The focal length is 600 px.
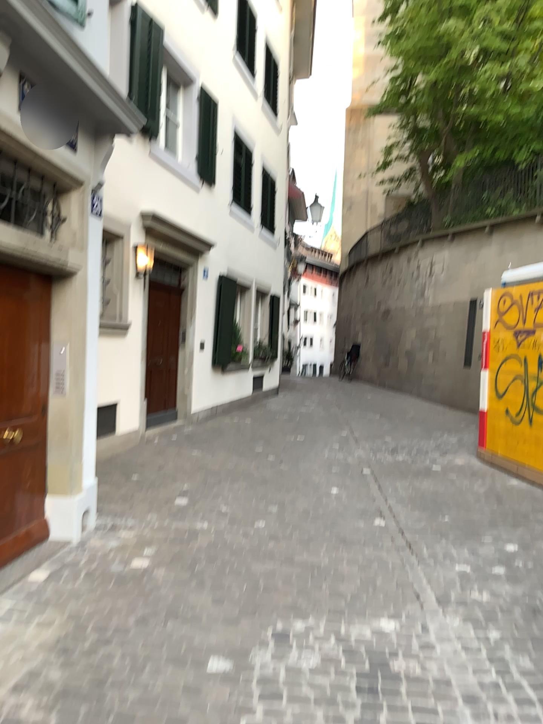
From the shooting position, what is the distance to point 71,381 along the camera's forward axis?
4.16 meters

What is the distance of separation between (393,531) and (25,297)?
3.20 m

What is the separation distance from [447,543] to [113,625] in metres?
2.58

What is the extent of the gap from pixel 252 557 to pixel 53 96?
3167mm

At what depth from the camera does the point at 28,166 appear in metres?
3.62

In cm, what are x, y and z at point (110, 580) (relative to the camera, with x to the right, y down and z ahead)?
(-96, 131, 359)

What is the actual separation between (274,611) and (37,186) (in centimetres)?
288

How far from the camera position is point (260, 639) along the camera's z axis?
3.01 meters

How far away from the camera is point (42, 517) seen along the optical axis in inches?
161

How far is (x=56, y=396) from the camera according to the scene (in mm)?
4133

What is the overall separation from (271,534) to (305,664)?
1763 millimetres

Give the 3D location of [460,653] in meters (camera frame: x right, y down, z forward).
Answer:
(0.93, 1.45, 2.98)

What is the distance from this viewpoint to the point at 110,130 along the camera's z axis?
4230 millimetres

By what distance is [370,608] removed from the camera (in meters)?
3.44

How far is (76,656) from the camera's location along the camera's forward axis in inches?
109

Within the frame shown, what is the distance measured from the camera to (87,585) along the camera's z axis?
11.5 ft

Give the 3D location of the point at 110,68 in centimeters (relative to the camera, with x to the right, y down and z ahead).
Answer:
(-133, -239, 494)
